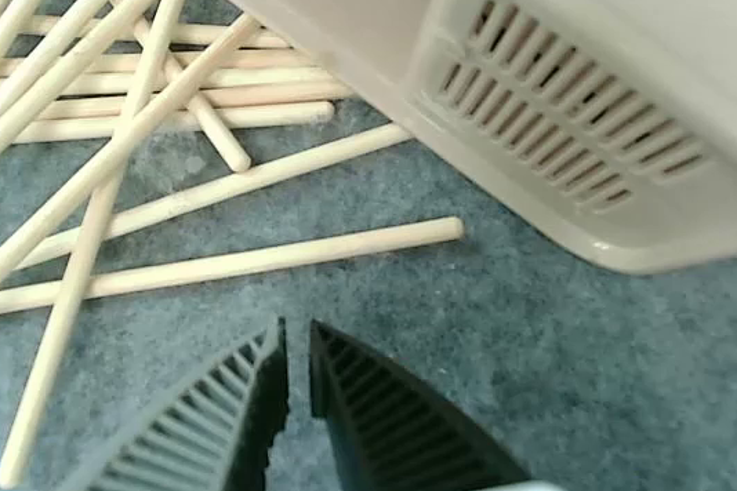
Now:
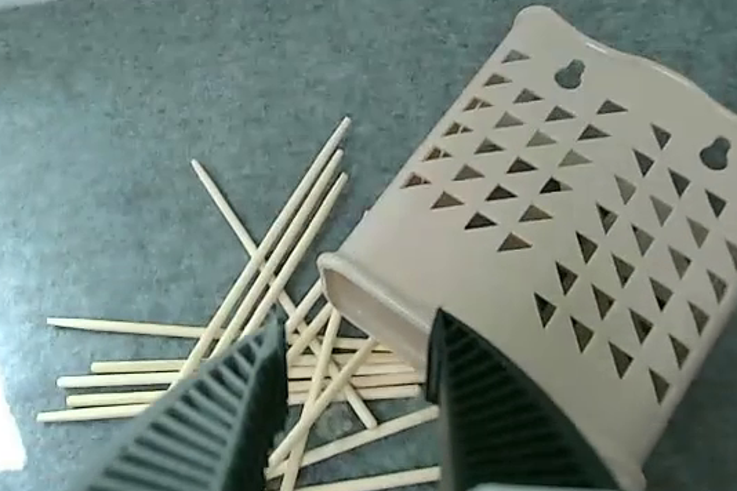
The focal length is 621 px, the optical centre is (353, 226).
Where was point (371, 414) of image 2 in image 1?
[242, 149]
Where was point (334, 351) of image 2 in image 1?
[174, 46]
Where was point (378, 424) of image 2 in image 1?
[254, 165]
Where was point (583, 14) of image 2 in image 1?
out of view
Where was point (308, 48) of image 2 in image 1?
out of view
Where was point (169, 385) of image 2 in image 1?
out of view
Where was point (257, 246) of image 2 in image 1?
out of view
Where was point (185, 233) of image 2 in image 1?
out of view
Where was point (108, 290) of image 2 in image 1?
out of view
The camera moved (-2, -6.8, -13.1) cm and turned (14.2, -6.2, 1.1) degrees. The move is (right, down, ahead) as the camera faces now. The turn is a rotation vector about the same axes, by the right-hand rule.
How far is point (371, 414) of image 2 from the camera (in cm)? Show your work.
Same point in image 1: (242, 149)
Lens distortion: small
With the camera's turn undone = (242, 149) rotated by (-14.2, 6.2, -1.1) degrees = (311, 305)
Parallax in y = 305 - 414 = -109 px
Pixels from centre = 305 - 226 = 79 px
Depth = (focal length * move down - pixels from centre * move ahead) / parallax = (621 * (-6.8) - 79 * (-13.1)) / (-109) = (-4222.8 - (-1034.9)) / (-109) = -3187.9 / (-109) = 29.2 cm
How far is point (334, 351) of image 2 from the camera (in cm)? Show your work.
Same point in image 1: (174, 46)
Lens distortion: small
With the camera's turn undone = (174, 46) rotated by (-14.2, 6.2, -1.1) degrees = (249, 210)
Parallax in y = 210 - 351 = -141 px
Pixels from centre = 210 - 226 = -16 px
Depth = (focal length * move down - pixels from centre * move ahead) / parallax = (621 * (-6.8) - (-16) * (-13.1)) / (-141) = (-4222.8 - 209.6) / (-141) = -4432.4 / (-141) = 31.4 cm
